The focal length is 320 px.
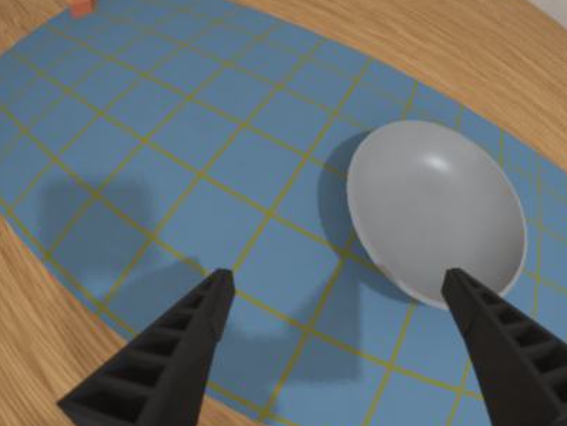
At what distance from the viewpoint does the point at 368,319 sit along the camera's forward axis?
16.1 centimetres

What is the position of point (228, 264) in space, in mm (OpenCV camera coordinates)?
(-29, 27, 166)

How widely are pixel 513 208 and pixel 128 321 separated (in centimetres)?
23.8

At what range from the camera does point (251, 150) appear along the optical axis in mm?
200

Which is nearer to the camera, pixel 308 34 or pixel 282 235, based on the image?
pixel 282 235

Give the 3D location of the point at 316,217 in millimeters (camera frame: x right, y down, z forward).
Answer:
(19, 2, 184)

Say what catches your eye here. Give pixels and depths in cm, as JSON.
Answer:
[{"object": "bowl", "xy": [435, 210], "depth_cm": 19.1}, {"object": "block", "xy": [84, 2], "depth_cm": 24.0}]

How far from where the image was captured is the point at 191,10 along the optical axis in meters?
0.267

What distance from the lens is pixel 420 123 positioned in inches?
7.64

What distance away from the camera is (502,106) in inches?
10.49

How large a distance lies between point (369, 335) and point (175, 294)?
100 millimetres

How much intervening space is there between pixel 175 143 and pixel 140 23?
0.160 metres

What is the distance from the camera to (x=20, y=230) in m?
0.154

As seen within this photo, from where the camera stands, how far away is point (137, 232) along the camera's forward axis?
166 mm

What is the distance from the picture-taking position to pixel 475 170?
0.196 metres

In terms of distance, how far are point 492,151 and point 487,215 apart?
7.9cm
